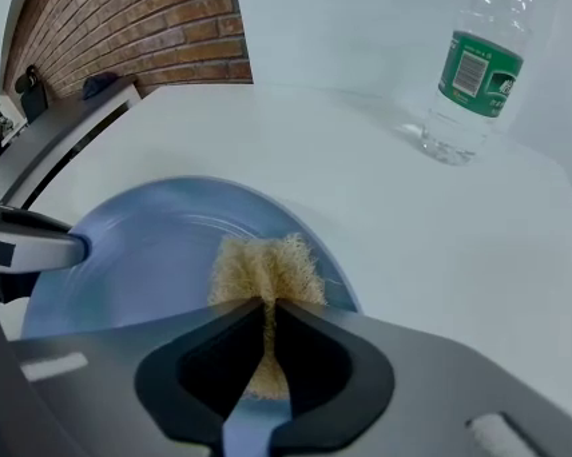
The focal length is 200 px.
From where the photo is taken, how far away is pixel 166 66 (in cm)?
47.3

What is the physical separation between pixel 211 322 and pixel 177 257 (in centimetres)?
8.5

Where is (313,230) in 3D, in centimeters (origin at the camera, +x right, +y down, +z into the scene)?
(2.1, 0.2, 15.6)

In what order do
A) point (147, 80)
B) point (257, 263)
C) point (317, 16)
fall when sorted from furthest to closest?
point (147, 80) → point (317, 16) → point (257, 263)

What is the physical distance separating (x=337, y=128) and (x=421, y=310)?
19.5 cm

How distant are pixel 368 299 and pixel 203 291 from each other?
0.364 ft

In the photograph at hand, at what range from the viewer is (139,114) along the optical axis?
0.940 feet

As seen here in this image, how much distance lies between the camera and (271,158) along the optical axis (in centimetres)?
19.6

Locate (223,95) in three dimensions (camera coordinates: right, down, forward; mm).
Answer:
(-102, -219, 278)

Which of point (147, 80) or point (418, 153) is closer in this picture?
point (418, 153)

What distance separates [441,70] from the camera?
0.559 feet

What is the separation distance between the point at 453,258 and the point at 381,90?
9.22 inches

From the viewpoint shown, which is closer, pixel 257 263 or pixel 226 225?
pixel 257 263

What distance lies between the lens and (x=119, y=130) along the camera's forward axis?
0.266 m

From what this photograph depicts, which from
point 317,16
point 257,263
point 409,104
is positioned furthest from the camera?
point 409,104

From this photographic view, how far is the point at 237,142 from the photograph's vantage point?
0.214 meters

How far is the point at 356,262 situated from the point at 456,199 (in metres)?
0.118

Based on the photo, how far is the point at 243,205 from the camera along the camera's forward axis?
13.3 cm

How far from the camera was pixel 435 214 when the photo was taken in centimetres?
15.2

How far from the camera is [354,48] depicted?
193mm

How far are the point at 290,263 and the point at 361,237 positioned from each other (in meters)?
0.064

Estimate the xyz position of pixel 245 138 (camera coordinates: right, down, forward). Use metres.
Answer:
(-0.047, -0.105, 0.216)

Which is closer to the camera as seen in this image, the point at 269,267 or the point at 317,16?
the point at 269,267
